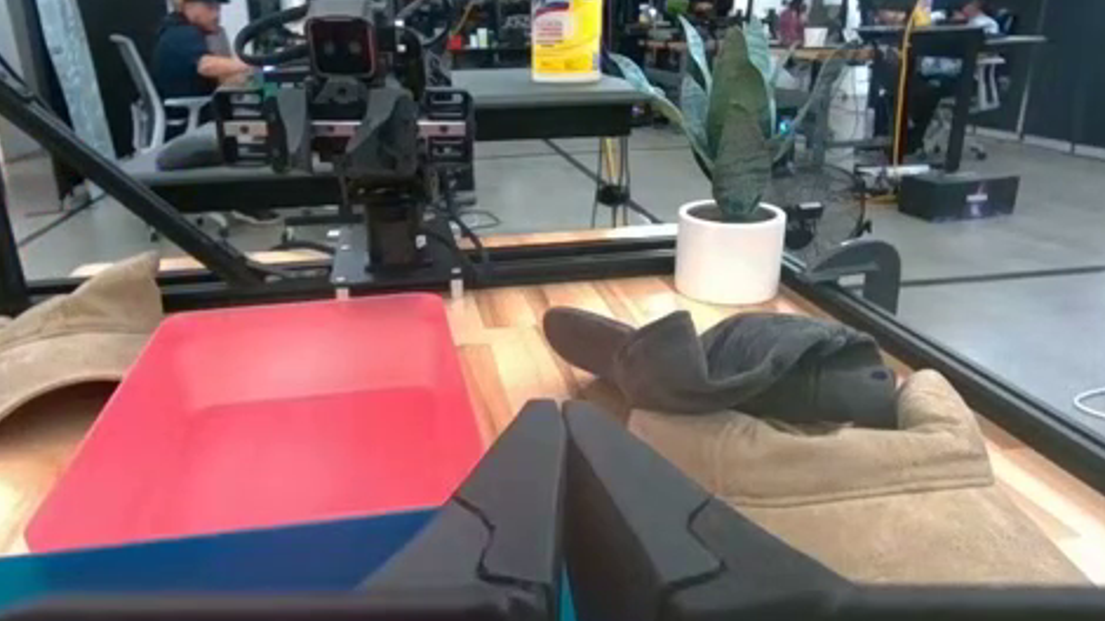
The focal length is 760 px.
Q1. To slide the grey hat at (784, 368) horizontally in the image until it touches the tan hat at (71, 344), which way does the grey hat at (784, 368) move, right or left? Answer in JSON.
A1. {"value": "left"}

Q2. With only rightward moves allowed in the camera's view, which of the grey hat at (784, 368) or the tan hat at (71, 344) should be moved to close the gap between them? Answer in JSON.
A2. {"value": "the tan hat"}

